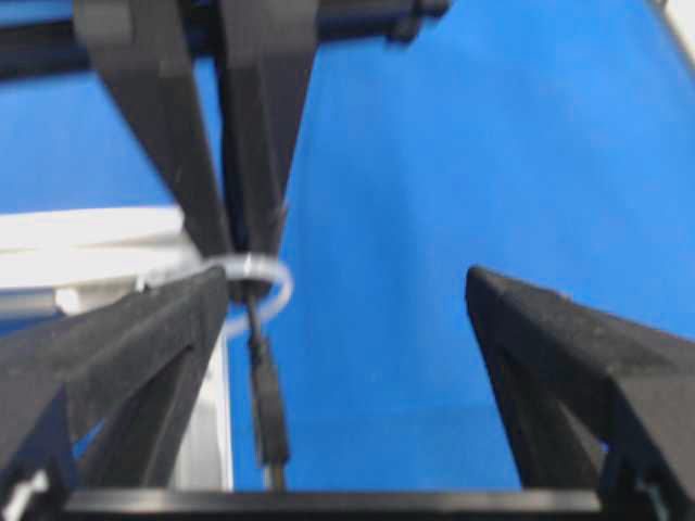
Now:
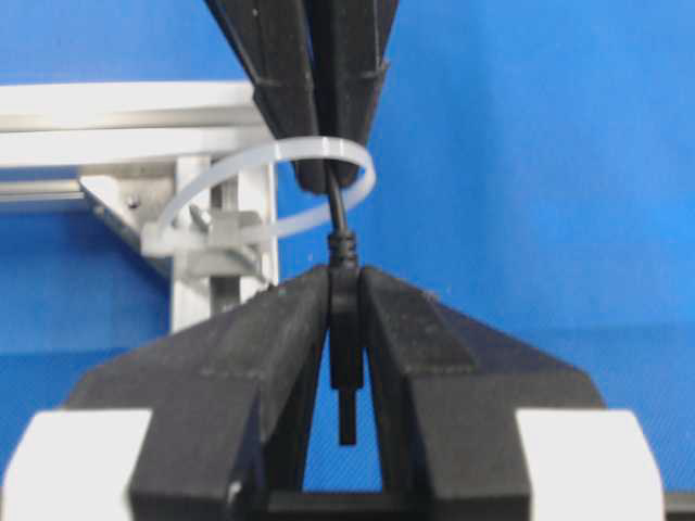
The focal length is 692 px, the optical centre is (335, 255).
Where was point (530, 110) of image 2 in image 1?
[439, 221]
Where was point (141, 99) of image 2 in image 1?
[104, 229]
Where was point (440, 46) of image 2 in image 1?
[362, 169]
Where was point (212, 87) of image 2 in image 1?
[163, 217]
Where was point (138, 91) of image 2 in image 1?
[101, 222]
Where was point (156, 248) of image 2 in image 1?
hidden
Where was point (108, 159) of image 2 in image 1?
[75, 279]
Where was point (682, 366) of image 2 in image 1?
hidden
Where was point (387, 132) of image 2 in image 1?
[316, 245]
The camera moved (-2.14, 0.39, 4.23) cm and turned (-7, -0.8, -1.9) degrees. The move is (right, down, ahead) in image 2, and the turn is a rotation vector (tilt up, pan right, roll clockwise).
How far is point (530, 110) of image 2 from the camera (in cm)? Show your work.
Match in image 1: (439, 221)
Lens distortion: small
Without the rotation = (439, 221) rotated by (7, 0.8, 1.9) degrees = (453, 139)
Parallax in x = 453 - 530 = -77 px
Pixels from centre = 453 - 335 = 118 px
Depth = (focal length * move right - pixels from centre * move ahead) / parallax = (692 * (-2.14) - 118 * 4.23) / (-77) = (-1480.88 - 499.14) / (-77) = -1980.02 / (-77) = 25.7 cm
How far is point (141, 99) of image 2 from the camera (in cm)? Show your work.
Match in image 1: (104, 229)
Lens distortion: small
Without the rotation = (104, 229) rotated by (7, 0.8, 1.9) degrees = (114, 136)
Parallax in y = 136 - 99 = 37 px
Pixels from centre = 136 - 255 = -119 px
Depth = (focal length * move down - pixels from centre * move ahead) / parallax = (692 * 0.39 - (-119) * 4.23) / 37 = (269.88 - (-503.37)) / 37 = 773.25 / 37 = 20.9 cm
